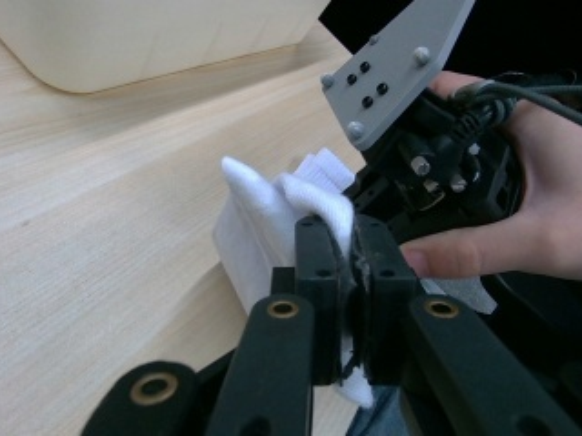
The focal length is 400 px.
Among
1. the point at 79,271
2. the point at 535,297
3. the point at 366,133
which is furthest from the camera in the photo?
the point at 535,297

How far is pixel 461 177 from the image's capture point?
0.15 m

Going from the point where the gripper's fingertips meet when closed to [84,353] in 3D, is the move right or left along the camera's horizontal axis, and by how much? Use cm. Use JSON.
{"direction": "left", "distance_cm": 10.3}

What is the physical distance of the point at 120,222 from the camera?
21.4cm

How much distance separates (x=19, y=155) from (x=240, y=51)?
0.20m

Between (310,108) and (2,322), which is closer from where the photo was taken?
(2,322)

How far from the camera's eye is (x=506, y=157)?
6.27 inches

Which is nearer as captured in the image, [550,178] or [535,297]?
[550,178]

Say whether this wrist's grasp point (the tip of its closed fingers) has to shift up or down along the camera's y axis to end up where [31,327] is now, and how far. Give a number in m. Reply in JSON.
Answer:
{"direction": "down", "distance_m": 0.039}

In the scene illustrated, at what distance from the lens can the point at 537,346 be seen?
0.35m

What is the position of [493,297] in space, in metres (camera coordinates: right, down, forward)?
(0.184, 0.072, 0.350)

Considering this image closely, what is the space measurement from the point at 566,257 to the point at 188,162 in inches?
8.37

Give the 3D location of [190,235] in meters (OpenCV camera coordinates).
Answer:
(-0.058, 0.010, 0.232)

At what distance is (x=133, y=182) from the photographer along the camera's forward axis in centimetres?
23.1

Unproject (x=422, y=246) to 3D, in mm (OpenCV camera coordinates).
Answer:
(56, 12, 166)

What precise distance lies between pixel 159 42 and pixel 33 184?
0.369 ft

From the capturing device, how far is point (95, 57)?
0.22 meters

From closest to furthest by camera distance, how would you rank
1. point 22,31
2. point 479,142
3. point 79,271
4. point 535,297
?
point 479,142
point 79,271
point 22,31
point 535,297

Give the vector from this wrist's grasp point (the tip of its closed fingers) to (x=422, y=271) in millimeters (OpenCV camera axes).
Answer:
(43, 16, 54)

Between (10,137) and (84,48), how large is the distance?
60 millimetres

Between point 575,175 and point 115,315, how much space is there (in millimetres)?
208

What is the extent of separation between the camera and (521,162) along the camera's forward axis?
163 millimetres

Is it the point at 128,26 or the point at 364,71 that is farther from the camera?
the point at 128,26

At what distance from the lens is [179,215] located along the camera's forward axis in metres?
0.23

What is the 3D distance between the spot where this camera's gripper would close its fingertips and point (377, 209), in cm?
9.8

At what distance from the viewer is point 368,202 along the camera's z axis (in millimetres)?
203

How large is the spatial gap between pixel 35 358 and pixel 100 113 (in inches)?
5.77
